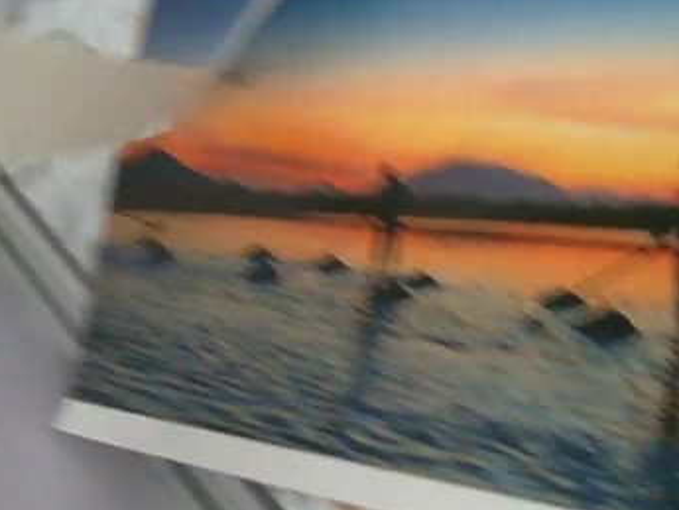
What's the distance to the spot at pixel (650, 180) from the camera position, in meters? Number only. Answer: 0.326
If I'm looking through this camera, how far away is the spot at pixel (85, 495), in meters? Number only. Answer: 0.365
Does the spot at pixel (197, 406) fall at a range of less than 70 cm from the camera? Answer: yes
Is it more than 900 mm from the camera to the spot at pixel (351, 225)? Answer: no
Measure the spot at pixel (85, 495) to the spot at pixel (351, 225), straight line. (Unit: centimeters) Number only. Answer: 16.7
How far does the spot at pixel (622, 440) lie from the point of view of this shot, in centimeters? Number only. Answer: 31.1
